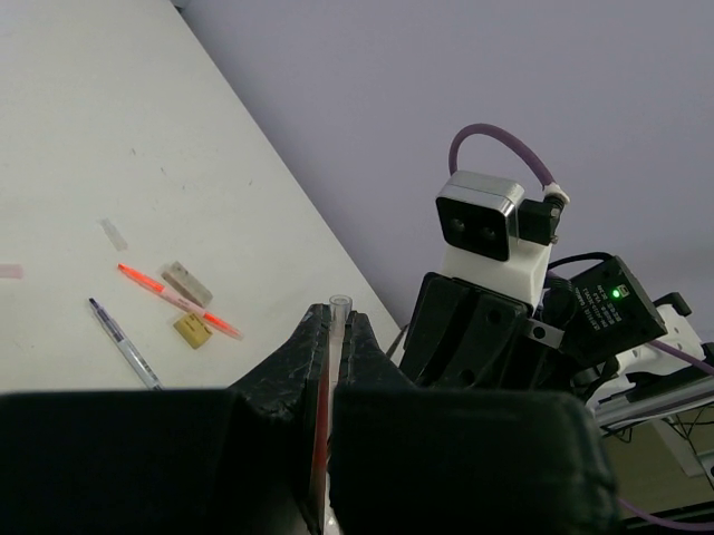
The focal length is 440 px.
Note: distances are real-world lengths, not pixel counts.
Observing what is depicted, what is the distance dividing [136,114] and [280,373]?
1.828 feet

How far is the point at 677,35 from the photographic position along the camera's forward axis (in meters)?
0.552

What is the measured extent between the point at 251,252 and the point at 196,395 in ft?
1.795

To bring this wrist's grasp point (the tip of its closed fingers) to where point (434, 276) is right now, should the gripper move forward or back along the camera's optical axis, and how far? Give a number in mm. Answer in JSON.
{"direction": "forward", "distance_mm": 98}

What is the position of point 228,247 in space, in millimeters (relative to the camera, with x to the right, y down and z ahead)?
(-158, -29, 536)

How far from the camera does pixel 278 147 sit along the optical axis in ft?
2.611

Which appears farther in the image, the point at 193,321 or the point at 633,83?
the point at 633,83

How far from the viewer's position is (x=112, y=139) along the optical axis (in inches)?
18.96

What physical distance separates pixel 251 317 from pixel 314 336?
1.350 ft

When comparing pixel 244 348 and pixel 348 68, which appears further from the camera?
pixel 348 68

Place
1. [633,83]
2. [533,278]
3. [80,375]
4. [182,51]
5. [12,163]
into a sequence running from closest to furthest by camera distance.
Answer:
[533,278]
[80,375]
[12,163]
[633,83]
[182,51]

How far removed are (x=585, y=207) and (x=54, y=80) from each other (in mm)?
700

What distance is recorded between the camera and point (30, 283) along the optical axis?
1.117ft

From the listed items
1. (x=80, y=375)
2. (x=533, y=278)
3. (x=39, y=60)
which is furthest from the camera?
(x=39, y=60)

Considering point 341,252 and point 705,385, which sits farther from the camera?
point 341,252

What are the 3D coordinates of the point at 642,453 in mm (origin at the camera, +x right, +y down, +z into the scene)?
(806, 514, 1225)

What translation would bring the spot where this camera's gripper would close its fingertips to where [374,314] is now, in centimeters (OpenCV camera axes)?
(3.4, 5.5, 57.6)

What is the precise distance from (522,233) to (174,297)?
1.111ft

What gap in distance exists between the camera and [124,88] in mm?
541

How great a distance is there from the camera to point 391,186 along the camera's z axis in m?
0.747

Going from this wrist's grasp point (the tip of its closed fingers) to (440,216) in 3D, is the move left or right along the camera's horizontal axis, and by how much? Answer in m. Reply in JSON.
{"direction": "right", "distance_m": 0.052}

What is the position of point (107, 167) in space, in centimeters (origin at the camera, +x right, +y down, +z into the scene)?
(-26.3, -10.9, 45.7)

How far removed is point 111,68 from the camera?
0.541 m

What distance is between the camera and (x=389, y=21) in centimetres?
67.3

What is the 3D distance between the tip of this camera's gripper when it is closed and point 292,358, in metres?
0.053

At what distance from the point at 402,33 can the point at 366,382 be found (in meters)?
0.709

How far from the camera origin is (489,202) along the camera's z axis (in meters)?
0.220
